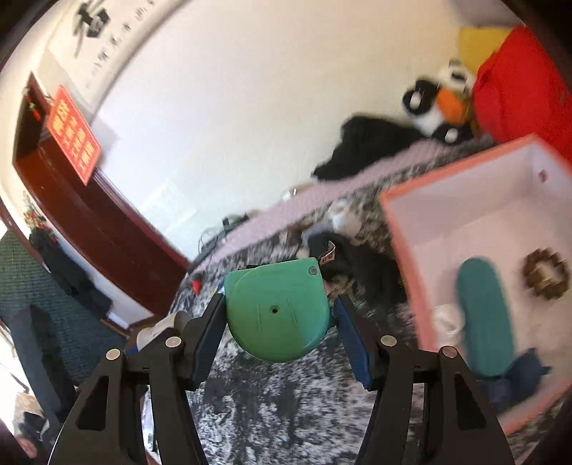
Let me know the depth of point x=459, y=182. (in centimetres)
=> Around 23.7 centimetres.
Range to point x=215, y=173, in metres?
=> About 0.807 metres from the camera.
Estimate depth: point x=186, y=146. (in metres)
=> Its depth is about 0.734 metres.
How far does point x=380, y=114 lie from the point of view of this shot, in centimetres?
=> 60.6 centimetres.
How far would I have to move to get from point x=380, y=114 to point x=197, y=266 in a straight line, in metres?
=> That's roughly 0.889 metres.
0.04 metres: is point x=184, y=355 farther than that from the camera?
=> Yep
